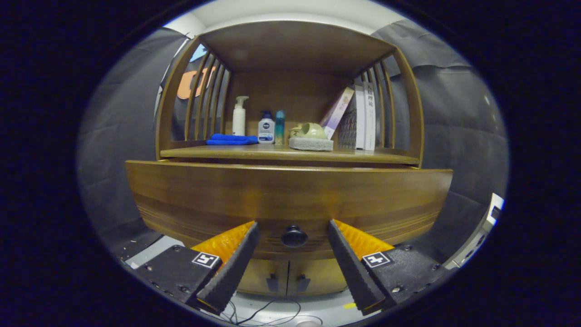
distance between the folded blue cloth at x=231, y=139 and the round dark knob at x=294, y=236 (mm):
375
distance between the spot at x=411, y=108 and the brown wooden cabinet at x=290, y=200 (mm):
344
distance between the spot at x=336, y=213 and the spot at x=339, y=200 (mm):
18
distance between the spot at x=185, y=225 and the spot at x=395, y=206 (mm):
283
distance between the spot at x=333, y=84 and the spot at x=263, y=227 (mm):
630
